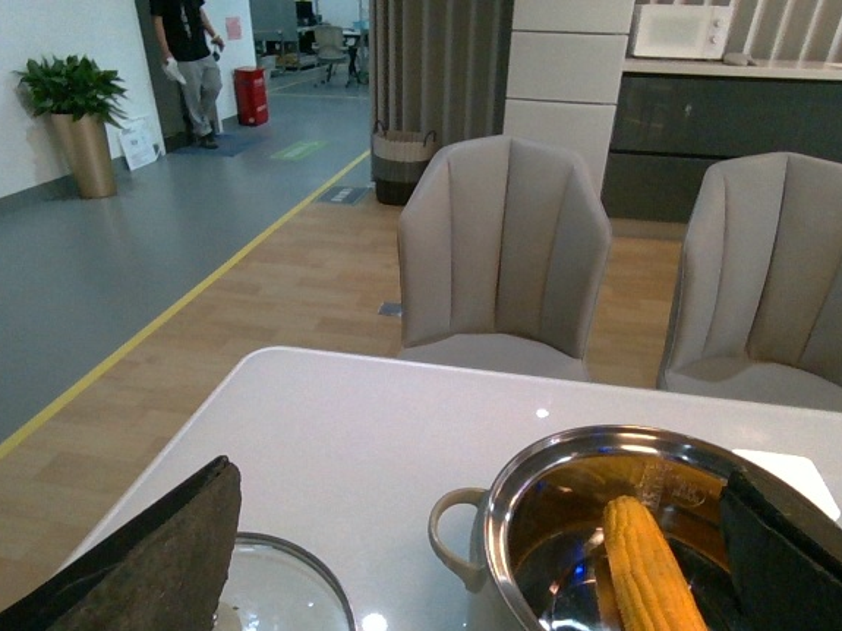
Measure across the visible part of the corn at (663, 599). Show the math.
Physical size ≈ 4.9 cm
Edges: (620, 615), (690, 591)
Size in pixels = sqrt((690 - 620)^2 + (615 - 591)^2) = 74 px
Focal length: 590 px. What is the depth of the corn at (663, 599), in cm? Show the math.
Distance from the camera = focal length * physical size / size in pixels = 590 * 4.9 / 74 = 39.1 cm
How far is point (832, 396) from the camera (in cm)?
129.8
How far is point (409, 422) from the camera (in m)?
0.71
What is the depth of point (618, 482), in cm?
46.0
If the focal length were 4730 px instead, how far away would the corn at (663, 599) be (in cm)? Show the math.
Distance from the camera = focal length * physical size / size in pixels = 4730 * 4.9 / 74 = 313.2 cm
